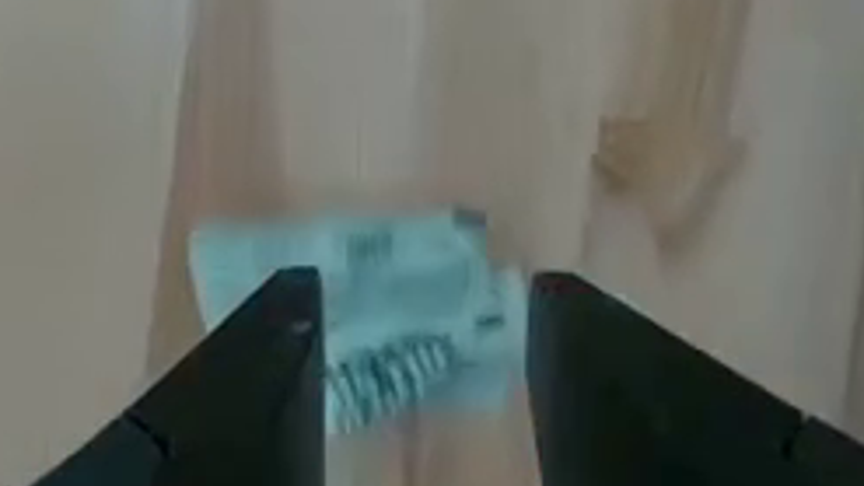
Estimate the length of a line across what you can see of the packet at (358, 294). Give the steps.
Actual span ≈ 4.3 cm
Edges: (354, 217), (367, 429)
Apparent span = √((367 - 354)² + (429 - 217)²) = 212 px
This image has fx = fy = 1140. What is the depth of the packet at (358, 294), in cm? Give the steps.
Distance from the camera = focal length · actual span / apparent span = 1140 · 4.3 / 212 = 23.1 cm
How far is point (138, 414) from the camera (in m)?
0.075
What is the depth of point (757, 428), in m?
0.073
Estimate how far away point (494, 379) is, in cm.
23.8
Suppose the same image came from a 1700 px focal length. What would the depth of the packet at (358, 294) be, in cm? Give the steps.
Distance from the camera = focal length · actual span / apparent span = 1700 · 4.3 / 212 = 34.5 cm
